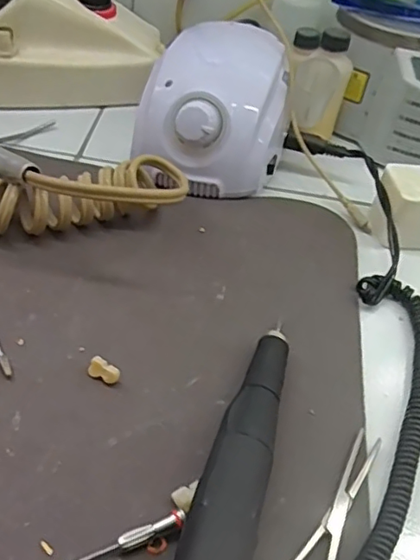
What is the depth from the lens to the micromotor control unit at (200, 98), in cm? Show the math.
Edge pixels: (212, 21), (211, 198)
Real size parallel to the image plane ≈ 13.1 cm
Size in pixels = √((212 − 211)² + (198 − 21)²) = 177 px
Focal length ≈ 550 px
Distance = focal length × real size / size in pixels = 550 × 13.1 / 177 = 40.7 cm
